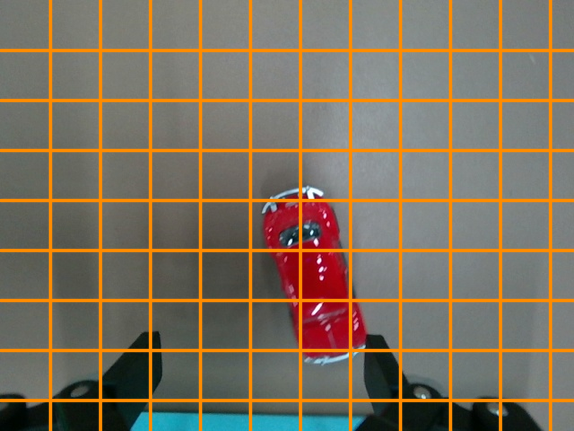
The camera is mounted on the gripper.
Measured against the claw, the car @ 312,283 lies right.
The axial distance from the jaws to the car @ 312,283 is 4.2 centimetres.
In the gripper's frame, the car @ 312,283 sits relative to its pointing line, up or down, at 1.6 centimetres up.
